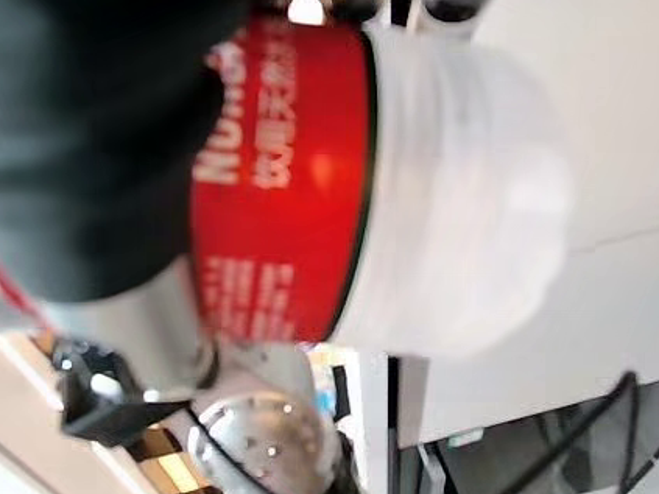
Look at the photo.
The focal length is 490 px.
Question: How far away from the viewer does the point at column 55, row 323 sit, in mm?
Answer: about 77mm

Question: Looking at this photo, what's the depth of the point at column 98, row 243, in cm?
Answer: about 6.3cm

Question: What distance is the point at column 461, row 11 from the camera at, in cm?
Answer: about 13.0cm

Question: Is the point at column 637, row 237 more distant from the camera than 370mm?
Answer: yes

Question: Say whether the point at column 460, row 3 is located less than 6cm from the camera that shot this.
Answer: no

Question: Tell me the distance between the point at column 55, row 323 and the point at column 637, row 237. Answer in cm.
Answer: about 72.3cm

